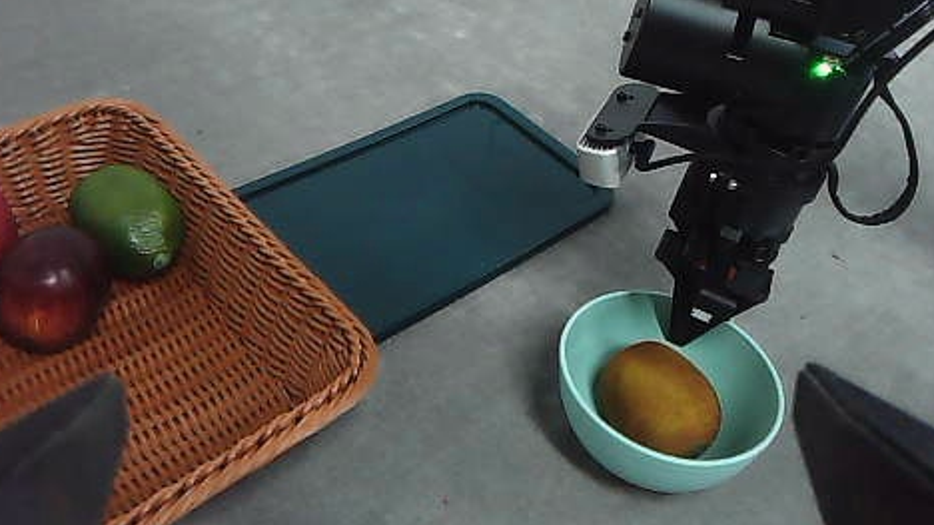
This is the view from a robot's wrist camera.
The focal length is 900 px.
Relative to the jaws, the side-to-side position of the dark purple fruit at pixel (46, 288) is 22.0 centimetres left.
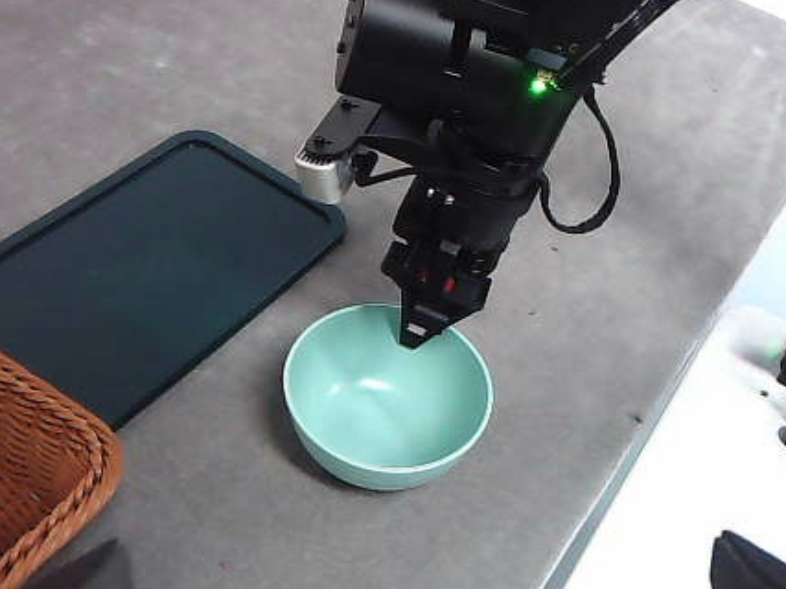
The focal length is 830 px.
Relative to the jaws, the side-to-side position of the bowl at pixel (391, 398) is 2.2 centimetres left.
